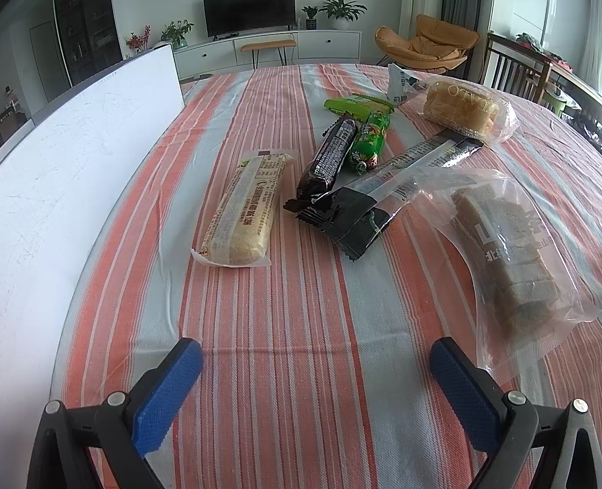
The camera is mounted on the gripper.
What's the camera's distance to the green packet seen at 357,105?
Around 0.247 metres.
How much distance separates the camera from the bagged yellow bread loaf seen at 459,109?
Around 0.210 metres.
how far between the green sausage stick seen at 368,146 and the striped tablecloth seen at 293,312
Around 0.124 metres.
Report the point-to-point distance between the green packet seen at 357,105 and the beige wrapped cake bar seen at 247,212.
Around 0.181 metres.
Looking at this photo, what's the depth of the beige wrapped cake bar seen at 247,212?
Around 0.148 metres.
How far is it from the point at 281,306 over to the point at 481,302?
Around 0.106 metres.
